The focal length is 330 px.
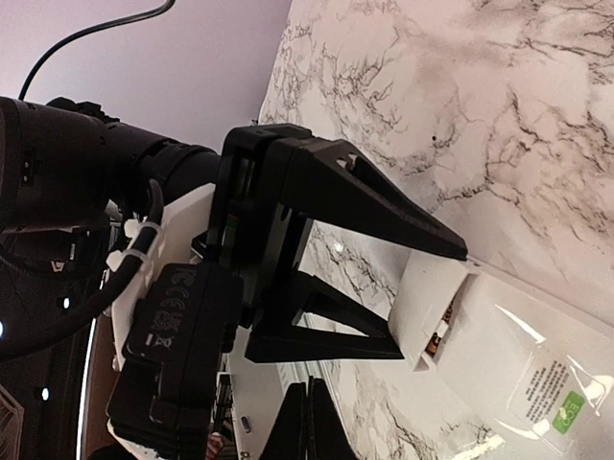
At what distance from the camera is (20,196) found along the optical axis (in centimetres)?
9.1

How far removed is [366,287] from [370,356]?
8.4 centimetres

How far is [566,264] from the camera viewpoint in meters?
0.095

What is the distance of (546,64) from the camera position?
100 mm

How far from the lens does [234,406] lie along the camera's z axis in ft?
2.199

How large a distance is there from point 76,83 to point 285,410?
73.6 cm

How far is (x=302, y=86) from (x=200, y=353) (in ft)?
1.287

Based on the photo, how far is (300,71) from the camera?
40.8cm

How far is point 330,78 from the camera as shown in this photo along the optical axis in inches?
12.47

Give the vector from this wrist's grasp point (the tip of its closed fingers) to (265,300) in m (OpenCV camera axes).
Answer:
(-0.019, -0.017, 0.061)

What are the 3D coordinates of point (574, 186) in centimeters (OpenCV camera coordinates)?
(10.2, -1.5, 9.3)

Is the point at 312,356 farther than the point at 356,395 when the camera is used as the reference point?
No

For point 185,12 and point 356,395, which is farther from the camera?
point 185,12

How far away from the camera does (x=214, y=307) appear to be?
0.260 ft

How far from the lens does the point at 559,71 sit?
0.310 ft

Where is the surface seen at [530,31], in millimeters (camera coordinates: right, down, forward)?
(104, -89, 105)

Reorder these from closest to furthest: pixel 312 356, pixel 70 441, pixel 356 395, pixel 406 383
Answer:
pixel 312 356 < pixel 406 383 < pixel 356 395 < pixel 70 441

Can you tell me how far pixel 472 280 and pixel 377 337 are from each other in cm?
5.9

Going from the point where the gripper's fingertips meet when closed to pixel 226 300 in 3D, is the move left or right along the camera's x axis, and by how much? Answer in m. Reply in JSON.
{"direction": "left", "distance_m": 0.021}

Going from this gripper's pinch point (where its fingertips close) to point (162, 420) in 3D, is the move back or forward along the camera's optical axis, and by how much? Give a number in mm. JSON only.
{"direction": "back", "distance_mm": 40}

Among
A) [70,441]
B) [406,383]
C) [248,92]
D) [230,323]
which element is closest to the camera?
[230,323]

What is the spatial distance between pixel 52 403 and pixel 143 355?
17.284ft

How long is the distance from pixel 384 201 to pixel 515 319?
2.64 inches

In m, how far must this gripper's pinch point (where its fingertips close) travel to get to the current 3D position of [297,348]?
0.052

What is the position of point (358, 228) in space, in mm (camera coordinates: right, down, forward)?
(21, 0, 119)

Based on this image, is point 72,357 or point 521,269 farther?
point 72,357

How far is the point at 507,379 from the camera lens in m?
0.096
